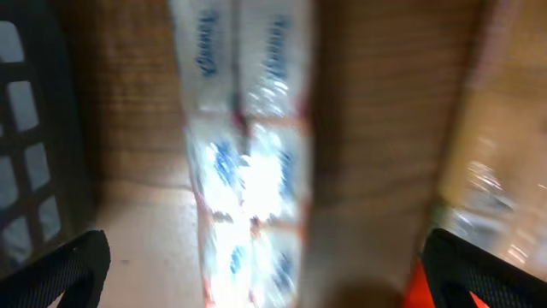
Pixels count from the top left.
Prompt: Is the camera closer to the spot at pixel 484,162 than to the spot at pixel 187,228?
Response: Yes.

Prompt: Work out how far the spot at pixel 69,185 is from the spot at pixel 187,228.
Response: The distance is about 8.9 centimeters.

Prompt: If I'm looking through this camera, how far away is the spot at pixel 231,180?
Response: Roughly 12.9 centimeters from the viewpoint.

